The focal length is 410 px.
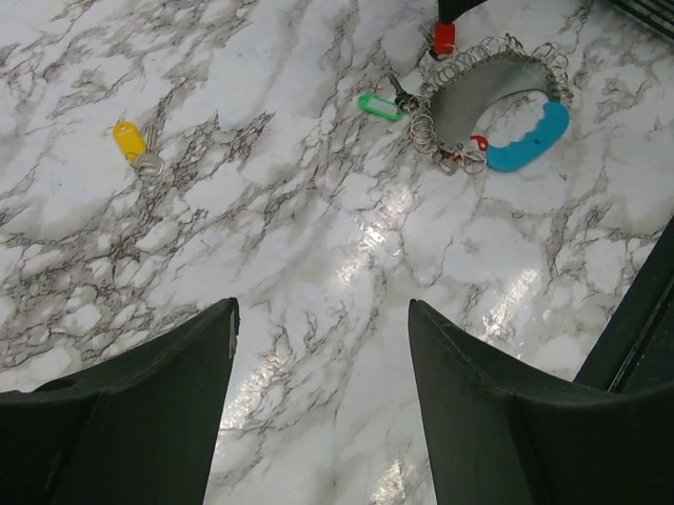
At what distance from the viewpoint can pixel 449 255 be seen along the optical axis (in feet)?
1.27

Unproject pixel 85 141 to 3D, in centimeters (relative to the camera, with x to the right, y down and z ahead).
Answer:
(-24.8, -11.3, 39.9)

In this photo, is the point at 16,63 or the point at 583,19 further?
the point at 583,19

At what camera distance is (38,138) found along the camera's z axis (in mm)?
397

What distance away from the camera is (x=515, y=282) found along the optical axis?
1.253ft

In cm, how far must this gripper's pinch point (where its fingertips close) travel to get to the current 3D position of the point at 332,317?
21.7

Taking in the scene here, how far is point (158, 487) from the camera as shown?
8.6 centimetres

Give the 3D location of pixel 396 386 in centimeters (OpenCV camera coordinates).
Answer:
(4.8, 11.0, 34.9)

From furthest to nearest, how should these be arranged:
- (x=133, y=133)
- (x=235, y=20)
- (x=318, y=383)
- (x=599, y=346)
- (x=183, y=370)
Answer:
(x=235, y=20), (x=133, y=133), (x=599, y=346), (x=318, y=383), (x=183, y=370)

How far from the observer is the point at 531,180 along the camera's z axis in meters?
0.41

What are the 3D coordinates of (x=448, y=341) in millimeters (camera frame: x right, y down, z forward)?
(27, 21, 103)

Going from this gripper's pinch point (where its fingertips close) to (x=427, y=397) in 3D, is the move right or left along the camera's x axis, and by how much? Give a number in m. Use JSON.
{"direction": "right", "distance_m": 0.032}

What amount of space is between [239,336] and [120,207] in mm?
166

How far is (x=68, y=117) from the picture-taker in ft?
1.33

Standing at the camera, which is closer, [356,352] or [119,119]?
[356,352]

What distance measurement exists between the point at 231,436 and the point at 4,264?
25.2cm

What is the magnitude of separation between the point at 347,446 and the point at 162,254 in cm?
23.1

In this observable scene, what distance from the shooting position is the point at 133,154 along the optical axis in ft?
1.29

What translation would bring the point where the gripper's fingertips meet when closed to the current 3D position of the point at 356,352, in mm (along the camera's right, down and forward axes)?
(21, 64, 207)

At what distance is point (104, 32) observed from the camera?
0.44 metres

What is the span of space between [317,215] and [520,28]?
330 mm

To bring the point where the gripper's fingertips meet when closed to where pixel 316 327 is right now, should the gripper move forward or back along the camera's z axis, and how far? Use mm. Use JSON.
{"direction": "forward", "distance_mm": 211}

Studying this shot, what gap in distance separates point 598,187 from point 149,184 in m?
0.45

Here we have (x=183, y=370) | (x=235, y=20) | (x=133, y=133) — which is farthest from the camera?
(x=235, y=20)

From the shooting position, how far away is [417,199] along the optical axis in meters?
0.40

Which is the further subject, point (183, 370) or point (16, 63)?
point (16, 63)

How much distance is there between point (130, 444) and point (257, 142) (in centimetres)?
36.8
